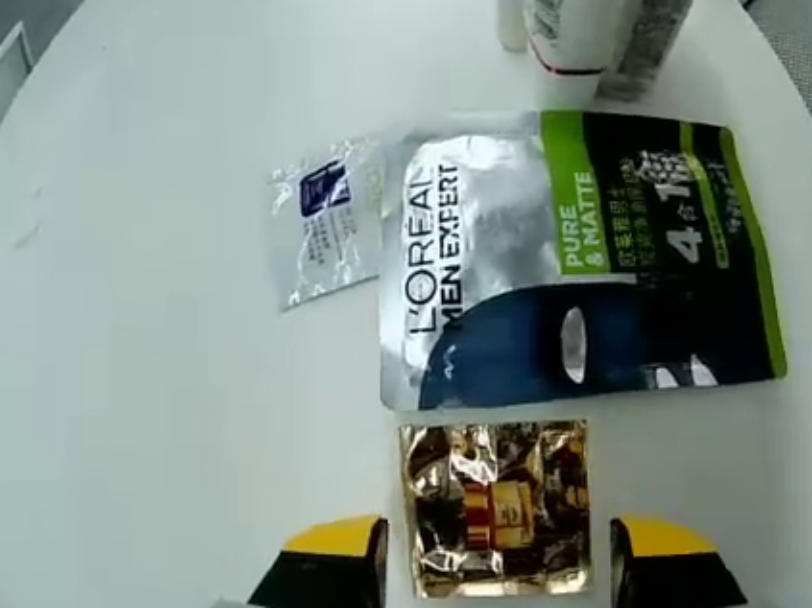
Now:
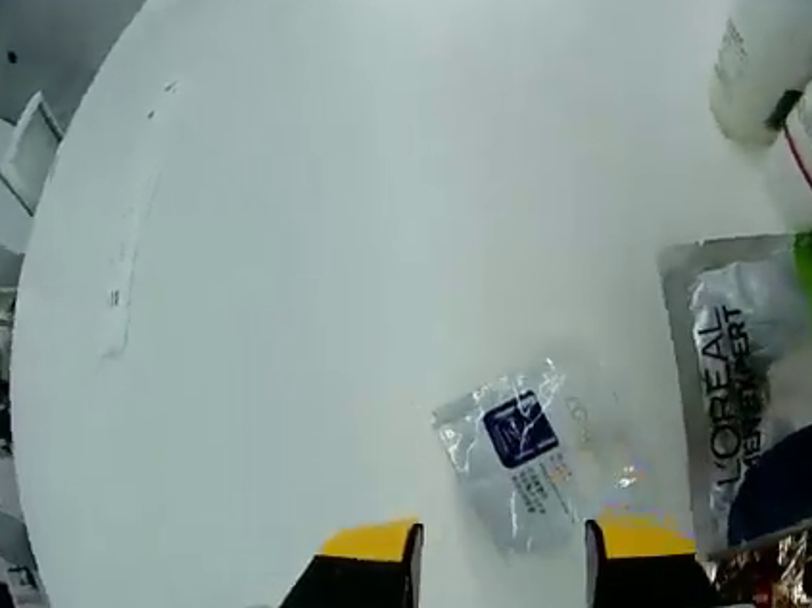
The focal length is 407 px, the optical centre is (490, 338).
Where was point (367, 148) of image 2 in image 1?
[225, 72]
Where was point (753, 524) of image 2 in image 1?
[457, 392]
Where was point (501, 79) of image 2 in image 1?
[334, 20]
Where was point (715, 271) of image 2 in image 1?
[443, 141]
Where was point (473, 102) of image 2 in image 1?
[305, 37]
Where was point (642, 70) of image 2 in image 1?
[449, 7]
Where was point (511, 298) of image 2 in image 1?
[271, 166]
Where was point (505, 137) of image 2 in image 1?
[315, 58]
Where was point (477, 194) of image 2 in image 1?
[278, 97]
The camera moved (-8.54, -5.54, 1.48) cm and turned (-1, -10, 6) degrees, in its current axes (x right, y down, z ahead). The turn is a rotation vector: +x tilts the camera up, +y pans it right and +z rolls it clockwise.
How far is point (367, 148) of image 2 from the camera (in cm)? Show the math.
In image 1: (225, 72)
Lens distortion: too large to triangulate
Depth by eye ~ 17.5 cm
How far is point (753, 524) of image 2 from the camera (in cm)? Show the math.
In image 1: (457, 392)
Lens distortion: too large to triangulate
Depth by eye ~ 11.7 cm
